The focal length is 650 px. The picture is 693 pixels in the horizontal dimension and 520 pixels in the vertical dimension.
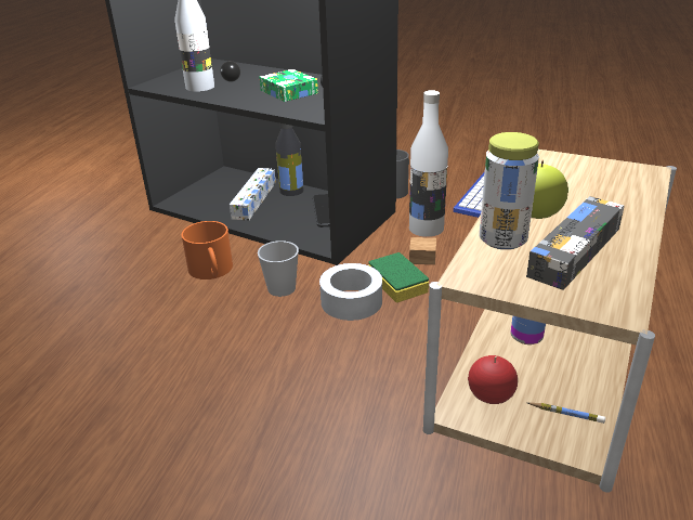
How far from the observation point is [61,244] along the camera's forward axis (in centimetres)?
141.9

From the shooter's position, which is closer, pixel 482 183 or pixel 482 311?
pixel 482 311

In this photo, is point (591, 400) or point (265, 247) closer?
point (591, 400)

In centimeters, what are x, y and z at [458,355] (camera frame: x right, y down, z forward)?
(18.3, 15.7, 106.9)

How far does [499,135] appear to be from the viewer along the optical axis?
827 mm

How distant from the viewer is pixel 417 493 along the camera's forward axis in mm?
844

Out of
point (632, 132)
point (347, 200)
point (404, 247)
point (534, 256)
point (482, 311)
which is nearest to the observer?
point (534, 256)

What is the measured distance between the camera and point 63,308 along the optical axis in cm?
121.6

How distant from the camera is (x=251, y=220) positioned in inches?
57.39

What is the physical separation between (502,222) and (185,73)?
800 millimetres

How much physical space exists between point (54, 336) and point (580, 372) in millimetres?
882

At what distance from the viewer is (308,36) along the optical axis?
1.397m

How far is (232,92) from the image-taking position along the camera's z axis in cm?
133.6

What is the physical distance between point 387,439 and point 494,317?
1.048ft

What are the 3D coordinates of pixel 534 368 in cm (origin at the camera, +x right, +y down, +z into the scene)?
(29.0, 16.8, 101.1)

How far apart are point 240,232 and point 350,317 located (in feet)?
1.265

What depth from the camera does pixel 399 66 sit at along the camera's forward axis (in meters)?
2.497
